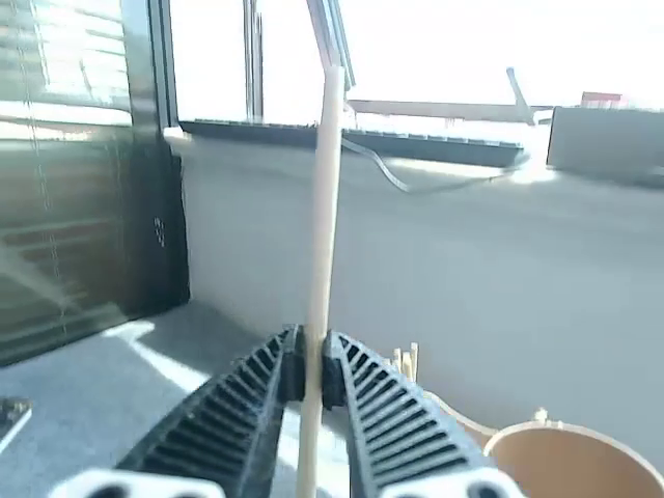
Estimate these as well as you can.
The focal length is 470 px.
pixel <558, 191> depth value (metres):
0.382
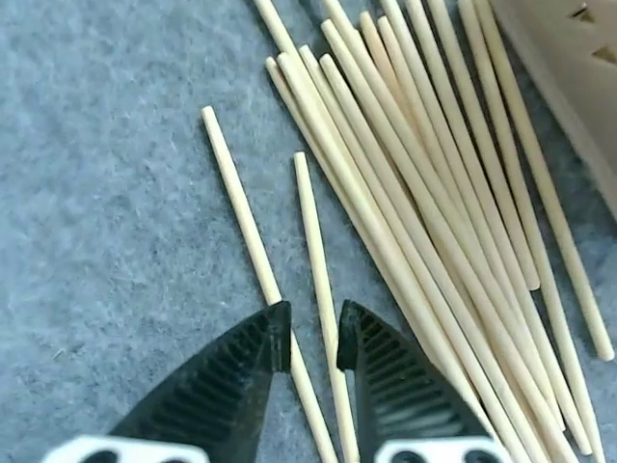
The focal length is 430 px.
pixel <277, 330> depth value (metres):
0.115
